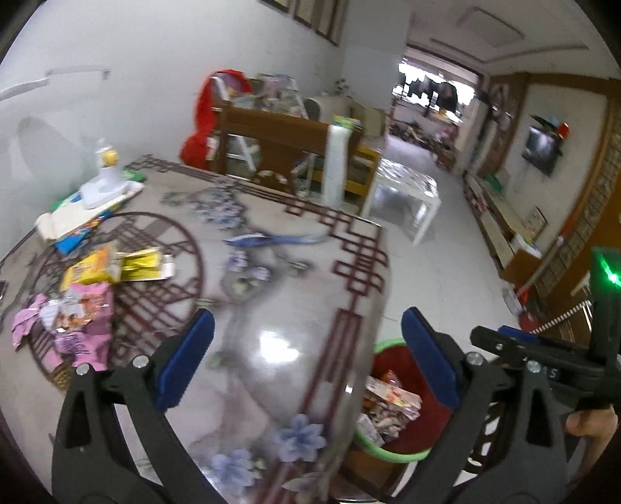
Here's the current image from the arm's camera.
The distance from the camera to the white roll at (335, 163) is 56 centimeters.
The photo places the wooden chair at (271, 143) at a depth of 61 centimeters.
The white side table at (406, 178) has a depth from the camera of 179 centimeters.
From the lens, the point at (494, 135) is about 282 centimeters away.
